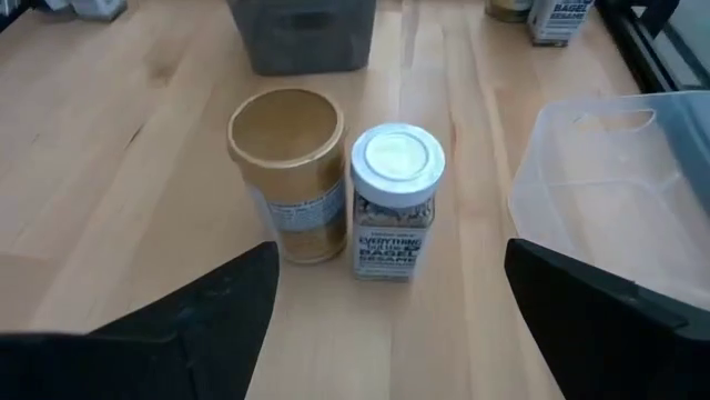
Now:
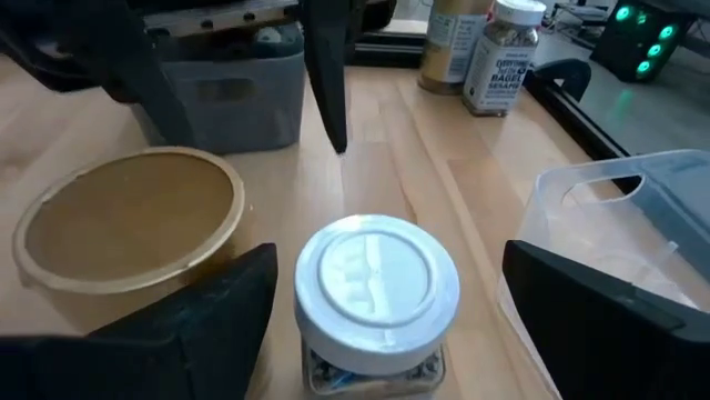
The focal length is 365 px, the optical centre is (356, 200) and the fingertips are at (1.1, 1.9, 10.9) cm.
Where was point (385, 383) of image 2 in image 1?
[396, 218]
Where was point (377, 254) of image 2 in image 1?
[400, 146]
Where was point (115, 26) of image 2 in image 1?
out of view
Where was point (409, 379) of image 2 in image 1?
[411, 217]
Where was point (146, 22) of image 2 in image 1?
out of view
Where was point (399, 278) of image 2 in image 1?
[410, 158]
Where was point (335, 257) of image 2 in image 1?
[375, 144]
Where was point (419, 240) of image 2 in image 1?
[426, 140]
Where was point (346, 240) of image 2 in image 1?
[384, 136]
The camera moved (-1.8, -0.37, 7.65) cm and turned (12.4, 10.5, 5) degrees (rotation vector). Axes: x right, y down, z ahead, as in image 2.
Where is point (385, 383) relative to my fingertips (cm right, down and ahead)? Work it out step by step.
In image 1: (396, 218)
Lens distortion: small
Without the rotation = (396, 218) rotated by (-12.4, -10.5, -5) degrees = (334, 298)
Parallax in y = 298 - 383 = -85 px
Pixels from centre = 298 - 200 = 98 px
Depth = (focal length * move down - pixels from centre * move ahead) / parallax = (365 * (-0.37) - 98 * 7.65) / (-85) = (-135.05 - 749.7) / (-85) = -884.75 / (-85) = 10.4 cm
Right of the camera = (x - centre x) * depth / focal length = (385 - 356) * 10.4 / 365 = 0.8 cm
Down from the camera = (y - centre y) * depth / focal length = (383 - 200) * 10.4 / 365 = 5.2 cm
From the fingertips = (right, down, depth) - fingertips = (0.8, 5.2, 10.4) - (1.1, 1.9, 10.9) = (-0.3, 3.3, -0.5) cm
Would closing now pinch that exact spot? no
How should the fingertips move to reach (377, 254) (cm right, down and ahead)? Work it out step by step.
In image 1: (400, 146)
Lens distortion: small
Without the rotation = (400, 146) rotated by (-12.4, -10.5, -5) degrees = (331, 225)
Parallax in x = 331 - 377 = -46 px
Pixels from centre = 331 - 356 = -25 px
Depth = (focal length * move right - pixels from centre * move ahead) / parallax = (365 * (-1.8) - (-25) * 7.65) / (-46) = (-657 - (-191.25)) / (-46) = -465.75 / (-46) = 10.1 cm
Right of the camera = (x - centre x) * depth / focal length = (377 - 356) * 10.1 / 365 = 0.6 cm
Down from the camera = (y - centre y) * depth / focal length = (254 - 200) * 10.1 / 365 = 1.5 cm
From the fingertips = (right, down, depth) - fingertips = (0.6, 1.5, 10.1) - (1.1, 1.9, 10.9) = (-0.5, -0.4, -0.8) cm
Would closing now pinch that exact spot? yes
